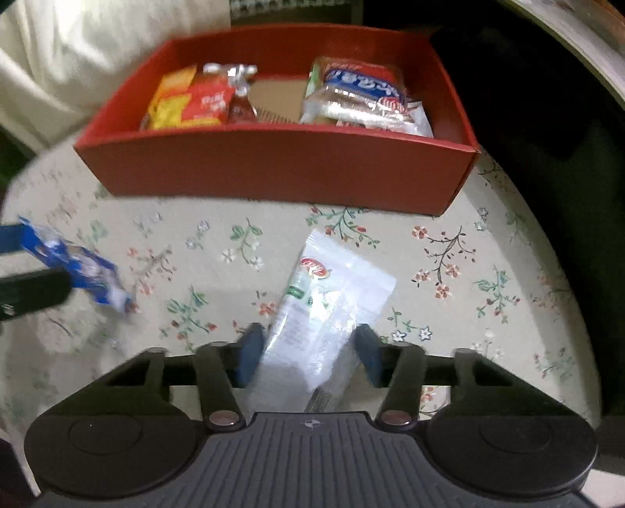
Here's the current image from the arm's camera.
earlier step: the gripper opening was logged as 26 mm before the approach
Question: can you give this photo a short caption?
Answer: a robot gripper reaches over a flowery cloth toward a snack packet, with an open box of more packets behind it.

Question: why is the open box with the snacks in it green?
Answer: it isn't green, the open box is red.

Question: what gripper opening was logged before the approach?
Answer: 26 mm

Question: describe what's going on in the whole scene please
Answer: a dark gripper is poised over a pale packet lying on a surface covered with floral fabric. behind it is an open red box holding a few colourful packets, and at the left a blue wrapper is by another dark gripper-like part.

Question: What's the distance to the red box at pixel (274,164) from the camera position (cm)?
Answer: 16.6 cm from the camera.

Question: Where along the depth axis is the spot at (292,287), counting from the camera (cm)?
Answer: That's 15.1 cm.

